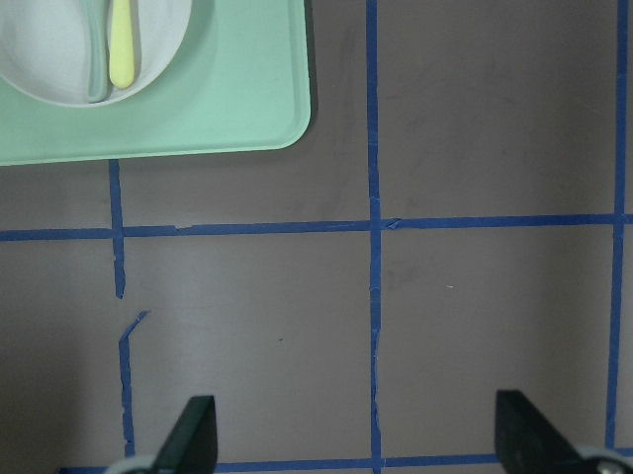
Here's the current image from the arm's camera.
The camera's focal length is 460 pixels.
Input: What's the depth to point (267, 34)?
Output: Approx. 42.0 cm
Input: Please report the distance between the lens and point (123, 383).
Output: Approx. 44.8 cm
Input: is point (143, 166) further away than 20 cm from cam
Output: Yes
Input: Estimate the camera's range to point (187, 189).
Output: Approx. 43.4 cm
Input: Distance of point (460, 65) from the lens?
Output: Approx. 42.8 cm
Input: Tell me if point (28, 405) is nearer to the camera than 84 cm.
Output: Yes
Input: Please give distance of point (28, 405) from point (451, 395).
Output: Approx. 41.7 cm
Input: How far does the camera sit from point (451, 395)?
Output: Approx. 45.7 cm
